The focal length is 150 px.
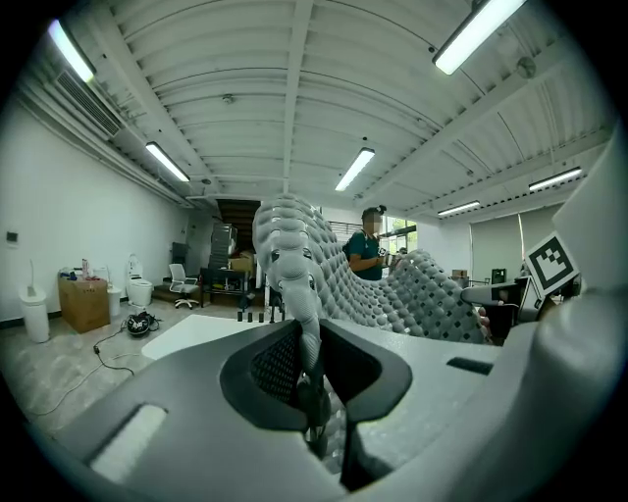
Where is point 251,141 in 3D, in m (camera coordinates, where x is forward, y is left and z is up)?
(1.878, 0.944, 1.655)

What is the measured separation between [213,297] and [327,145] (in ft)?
13.141

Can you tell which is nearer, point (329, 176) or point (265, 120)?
point (265, 120)

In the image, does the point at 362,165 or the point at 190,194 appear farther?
the point at 190,194

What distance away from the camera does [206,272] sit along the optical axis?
281.1cm

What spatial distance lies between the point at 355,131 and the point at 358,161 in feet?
1.353

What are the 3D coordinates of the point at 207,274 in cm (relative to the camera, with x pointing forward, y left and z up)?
(282.1, 231.7, -54.4)

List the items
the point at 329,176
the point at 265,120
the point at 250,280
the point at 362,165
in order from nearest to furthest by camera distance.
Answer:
the point at 265,120 < the point at 362,165 < the point at 329,176 < the point at 250,280

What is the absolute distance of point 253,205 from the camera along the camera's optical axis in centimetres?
410.3

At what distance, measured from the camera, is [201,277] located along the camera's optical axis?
9.050 feet

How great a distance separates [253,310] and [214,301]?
3.620ft

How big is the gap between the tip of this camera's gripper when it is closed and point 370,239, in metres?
1.479

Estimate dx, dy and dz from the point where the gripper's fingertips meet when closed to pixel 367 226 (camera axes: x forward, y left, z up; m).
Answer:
(1.397, -0.566, 0.291)

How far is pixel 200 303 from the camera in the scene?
2.670 m

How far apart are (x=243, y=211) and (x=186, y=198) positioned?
168.0 cm

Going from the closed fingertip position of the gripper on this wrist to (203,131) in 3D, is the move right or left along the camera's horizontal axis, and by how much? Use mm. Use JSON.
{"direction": "left", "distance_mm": 1609}

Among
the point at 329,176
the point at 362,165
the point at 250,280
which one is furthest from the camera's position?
the point at 250,280

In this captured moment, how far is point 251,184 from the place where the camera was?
332.8cm

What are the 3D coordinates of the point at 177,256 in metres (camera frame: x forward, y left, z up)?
(3.520, 4.092, -0.214)

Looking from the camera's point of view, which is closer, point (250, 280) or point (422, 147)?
point (422, 147)

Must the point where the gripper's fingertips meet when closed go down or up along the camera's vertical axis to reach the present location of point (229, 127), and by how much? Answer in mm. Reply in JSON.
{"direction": "up", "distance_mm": 1748}

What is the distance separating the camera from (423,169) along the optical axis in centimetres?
217.6

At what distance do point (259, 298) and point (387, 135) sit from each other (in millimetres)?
4002

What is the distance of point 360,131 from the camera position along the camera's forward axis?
164.6 cm

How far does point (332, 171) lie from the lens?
2.675m

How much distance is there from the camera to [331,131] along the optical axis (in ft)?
5.579

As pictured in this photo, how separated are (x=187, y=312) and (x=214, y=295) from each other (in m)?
0.898
